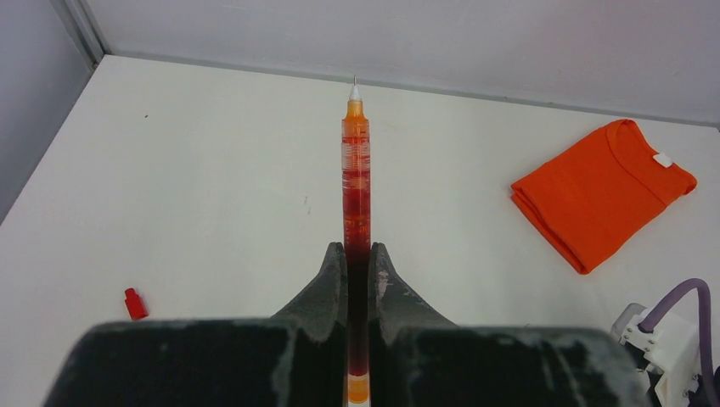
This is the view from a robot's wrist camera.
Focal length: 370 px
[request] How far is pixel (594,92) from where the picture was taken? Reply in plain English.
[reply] Pixel (594,92) has a depth from the camera of 67.2 centimetres.
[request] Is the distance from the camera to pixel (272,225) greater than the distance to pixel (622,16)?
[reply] No
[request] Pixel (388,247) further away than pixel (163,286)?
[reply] Yes
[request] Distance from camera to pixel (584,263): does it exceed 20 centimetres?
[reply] Yes
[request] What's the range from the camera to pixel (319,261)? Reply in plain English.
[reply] The distance between the lens and pixel (319,261) is 43.2 centimetres.
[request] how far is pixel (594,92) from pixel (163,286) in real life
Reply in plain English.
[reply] In the real scene, pixel (163,286) and pixel (594,92) are separated by 75.9 centimetres, point to point.
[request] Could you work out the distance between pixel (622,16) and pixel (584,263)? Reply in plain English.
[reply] The Euclidean distance from pixel (622,16) to pixel (584,263) measures 38.7 centimetres.
